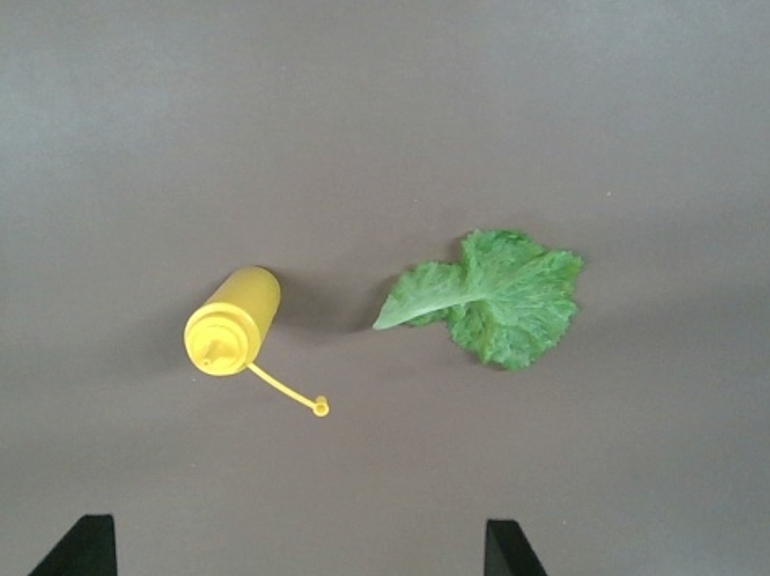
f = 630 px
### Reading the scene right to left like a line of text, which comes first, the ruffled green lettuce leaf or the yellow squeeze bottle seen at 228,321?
the ruffled green lettuce leaf

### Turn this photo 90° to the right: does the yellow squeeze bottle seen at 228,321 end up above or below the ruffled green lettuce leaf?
above

